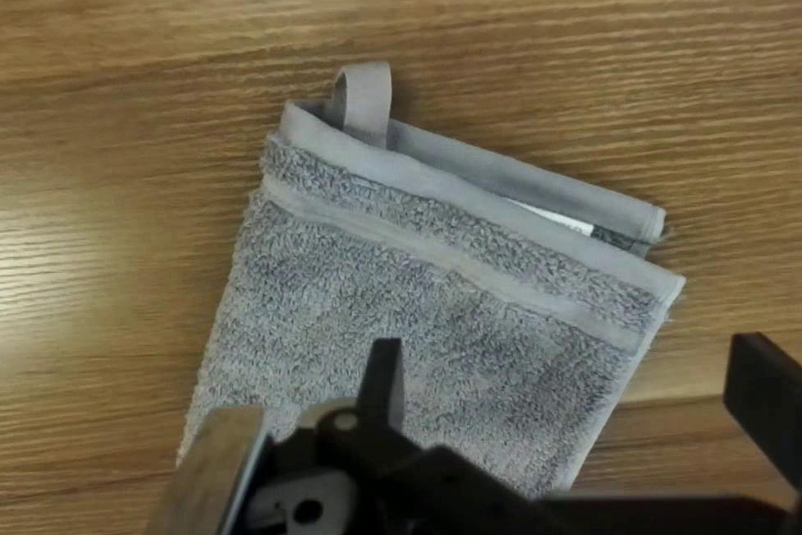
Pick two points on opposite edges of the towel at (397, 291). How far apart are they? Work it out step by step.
Physical span ≈ 17.1 cm
Endpoints: (236, 245), (639, 362)
Apparent span = √((639 - 236)² + (362 - 245)²) = 420 px
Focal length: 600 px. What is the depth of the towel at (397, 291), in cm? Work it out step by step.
Depth = focal length × physical span / apparent span = 600 × 17.1 / 420 = 24.4 cm
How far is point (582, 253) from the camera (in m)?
0.234
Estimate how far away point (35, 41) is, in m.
0.222
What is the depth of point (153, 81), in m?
0.228
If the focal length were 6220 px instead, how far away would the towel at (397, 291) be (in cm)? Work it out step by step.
Depth = focal length × physical span / apparent span = 6220 × 17.1 / 420 = 253.2 cm
